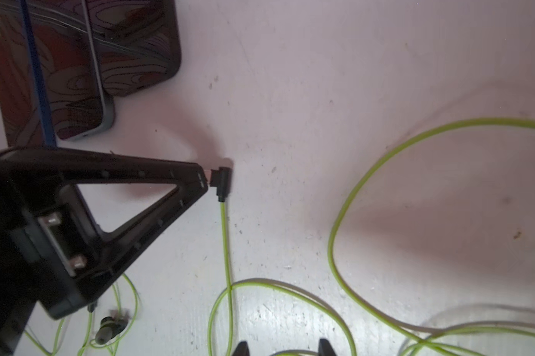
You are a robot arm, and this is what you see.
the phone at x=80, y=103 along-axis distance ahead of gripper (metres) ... 0.15
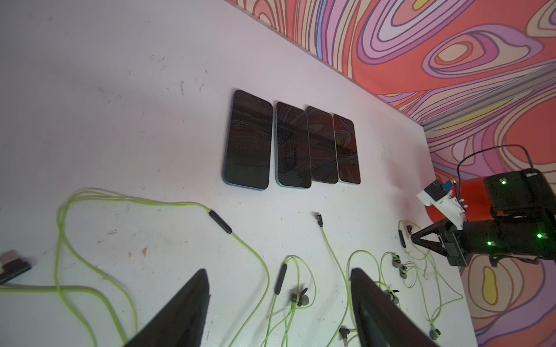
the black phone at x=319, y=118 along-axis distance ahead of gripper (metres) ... 0.35
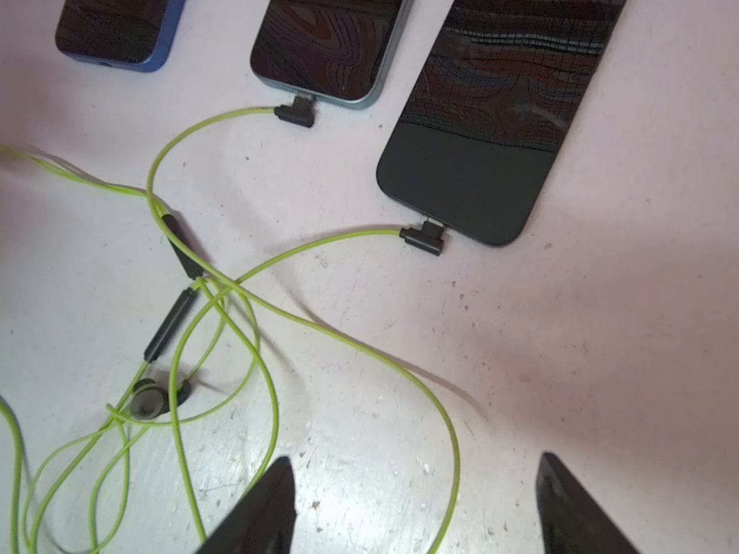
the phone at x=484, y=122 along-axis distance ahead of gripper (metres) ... 0.12
